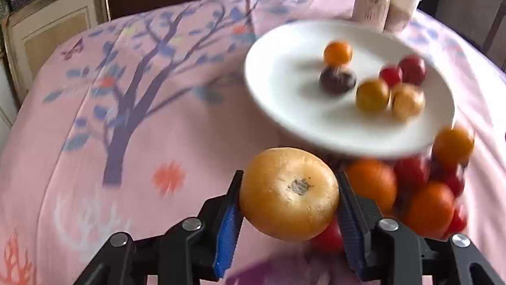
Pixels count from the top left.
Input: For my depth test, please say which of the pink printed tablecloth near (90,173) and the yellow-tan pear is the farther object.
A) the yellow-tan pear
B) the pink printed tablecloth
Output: B
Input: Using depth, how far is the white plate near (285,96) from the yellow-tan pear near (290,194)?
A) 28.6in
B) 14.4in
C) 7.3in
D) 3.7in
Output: C
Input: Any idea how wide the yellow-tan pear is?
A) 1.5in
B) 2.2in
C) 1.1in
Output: A
